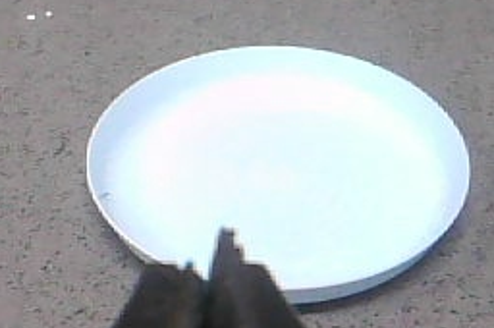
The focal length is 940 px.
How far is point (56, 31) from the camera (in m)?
0.589
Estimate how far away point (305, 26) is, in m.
0.588
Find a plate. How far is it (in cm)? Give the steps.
Pixel: (313, 153)
Opposite edges: (102, 116), (454, 218)
Apparent size = sqrt((454 - 102)**2 + (218 - 116)**2) = 366 px
Real size ~ 18.0 cm
Distance = focal length * real size / apparent size = 940 * 18.0 / 366 = 46.2 cm
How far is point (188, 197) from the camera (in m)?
0.460
